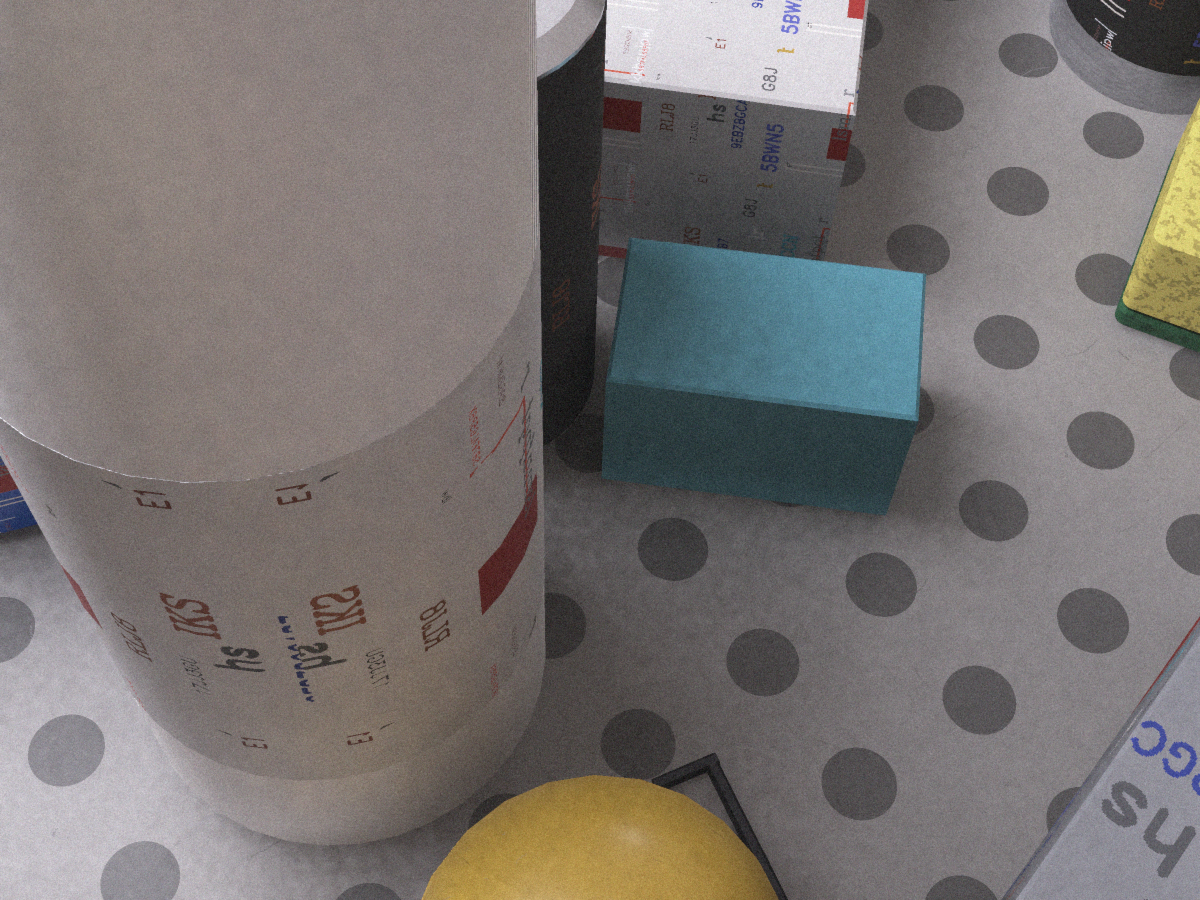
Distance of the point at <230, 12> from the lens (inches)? around 6.4 inches
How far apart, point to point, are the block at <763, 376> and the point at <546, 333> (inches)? around 1.8 inches
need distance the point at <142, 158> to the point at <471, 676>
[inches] around 6.4 inches
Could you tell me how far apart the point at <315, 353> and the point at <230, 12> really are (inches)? around 2.2 inches
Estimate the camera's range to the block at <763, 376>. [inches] around 14.6 inches
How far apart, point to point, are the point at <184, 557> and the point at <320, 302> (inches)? around 2.5 inches
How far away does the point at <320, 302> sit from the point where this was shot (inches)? around 8.0 inches
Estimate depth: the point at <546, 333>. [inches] around 14.5 inches
